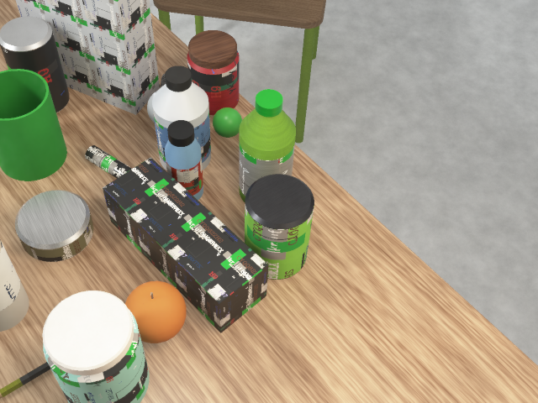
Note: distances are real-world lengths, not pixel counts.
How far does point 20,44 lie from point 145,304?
37.2 cm

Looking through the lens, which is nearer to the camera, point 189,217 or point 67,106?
point 189,217

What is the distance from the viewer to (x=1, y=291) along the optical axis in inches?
27.71

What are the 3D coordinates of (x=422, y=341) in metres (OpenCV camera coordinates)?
(0.169, 0.154, 0.764)

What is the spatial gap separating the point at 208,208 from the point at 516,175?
4.721 feet

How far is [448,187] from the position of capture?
201.4 centimetres

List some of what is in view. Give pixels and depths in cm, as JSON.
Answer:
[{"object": "jar", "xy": [96, 349], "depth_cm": 61.0}]

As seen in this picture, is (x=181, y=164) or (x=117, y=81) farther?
(x=117, y=81)

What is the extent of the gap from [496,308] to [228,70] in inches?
46.27

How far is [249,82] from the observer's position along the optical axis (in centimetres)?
224.6

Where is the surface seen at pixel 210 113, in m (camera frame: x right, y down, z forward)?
(-0.080, -0.120, 0.948)

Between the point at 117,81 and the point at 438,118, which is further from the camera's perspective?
the point at 438,118

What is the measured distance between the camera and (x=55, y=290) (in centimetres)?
78.5

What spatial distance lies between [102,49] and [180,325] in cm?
37.6

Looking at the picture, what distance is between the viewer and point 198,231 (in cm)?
75.8

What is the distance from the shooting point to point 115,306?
2.089ft

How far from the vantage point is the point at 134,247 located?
0.824m

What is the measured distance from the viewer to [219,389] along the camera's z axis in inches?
28.46
